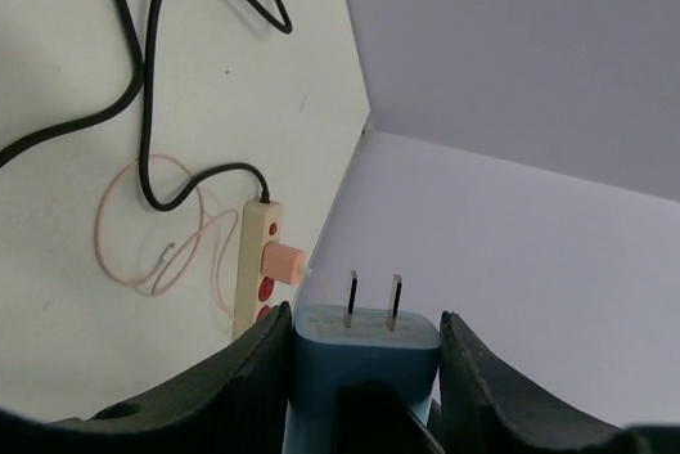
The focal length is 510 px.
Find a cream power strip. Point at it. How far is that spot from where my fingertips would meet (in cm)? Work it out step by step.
Where the fingertips would meet: pixel (370, 320), depth ≈ 14.9 cm
Cream power strip: pixel (268, 263), depth ≈ 60.8 cm
Ahead = object depth - fingertip depth = 60.8 - 14.9 = 45.9 cm
Right of the fingertips ≈ -14.2 cm
Down from the fingertips ≈ -1.5 cm
Distance = sqrt(ahead^2 + right^2 + down^2) = sqrt(45.9^2 + (-14.2)^2 + (-1.5)^2) = 48.1 cm
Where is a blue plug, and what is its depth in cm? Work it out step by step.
Position in the image: (350, 346)
Edges: (294, 370), (433, 382)
Apparent size = sqrt((433 - 294)^2 + (382 - 370)^2) = 140 px
Actual size ≈ 3.8 cm
Depth = focal length * actual size / apparent size = 510 * 3.8 / 140 = 13.8 cm
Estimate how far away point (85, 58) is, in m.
0.334
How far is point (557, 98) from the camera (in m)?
0.745
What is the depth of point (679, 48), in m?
0.594
